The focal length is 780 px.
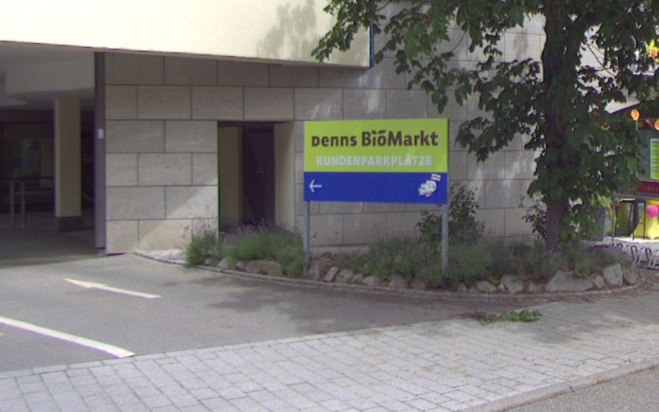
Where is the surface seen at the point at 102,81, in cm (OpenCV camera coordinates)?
(-344, -187, 1256)

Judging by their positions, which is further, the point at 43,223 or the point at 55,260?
the point at 43,223

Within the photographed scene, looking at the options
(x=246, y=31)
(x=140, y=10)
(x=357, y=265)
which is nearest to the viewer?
(x=357, y=265)

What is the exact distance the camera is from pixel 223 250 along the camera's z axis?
1114cm

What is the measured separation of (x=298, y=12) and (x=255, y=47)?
91cm

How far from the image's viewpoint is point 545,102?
9101mm

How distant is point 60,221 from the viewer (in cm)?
1659

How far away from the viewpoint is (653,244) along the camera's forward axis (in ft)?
42.9

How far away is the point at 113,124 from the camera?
12.6 metres

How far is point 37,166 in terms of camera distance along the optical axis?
79.6 feet

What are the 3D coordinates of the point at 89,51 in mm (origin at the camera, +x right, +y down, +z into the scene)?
(-3693, -2342, 12756)

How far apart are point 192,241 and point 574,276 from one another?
526cm

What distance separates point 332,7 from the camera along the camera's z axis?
10.4 m

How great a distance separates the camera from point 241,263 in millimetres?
10730

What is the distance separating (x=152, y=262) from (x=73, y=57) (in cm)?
406

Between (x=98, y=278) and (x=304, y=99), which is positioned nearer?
(x=98, y=278)

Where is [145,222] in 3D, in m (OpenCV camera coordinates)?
(-2.79, 0.22, 12.70)

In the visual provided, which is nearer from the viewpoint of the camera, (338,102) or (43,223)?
(338,102)

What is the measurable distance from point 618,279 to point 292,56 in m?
5.97

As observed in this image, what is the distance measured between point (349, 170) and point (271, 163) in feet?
17.2

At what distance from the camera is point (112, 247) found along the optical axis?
12.7 meters

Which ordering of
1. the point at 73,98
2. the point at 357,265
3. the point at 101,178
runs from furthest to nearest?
the point at 73,98 > the point at 101,178 > the point at 357,265

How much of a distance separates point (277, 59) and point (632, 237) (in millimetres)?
7238
